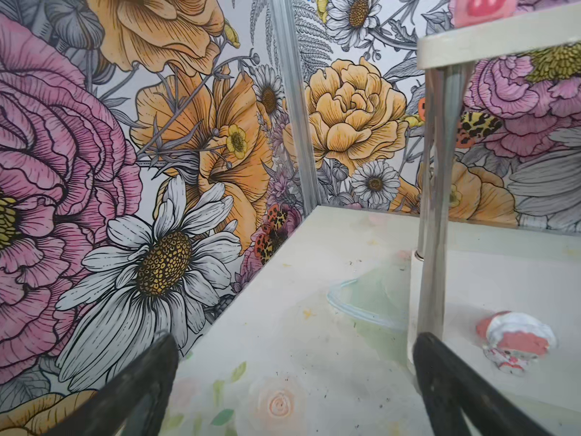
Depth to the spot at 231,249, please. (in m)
0.532 m

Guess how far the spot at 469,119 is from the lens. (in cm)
47.3 cm

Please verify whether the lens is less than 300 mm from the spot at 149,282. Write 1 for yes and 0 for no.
0

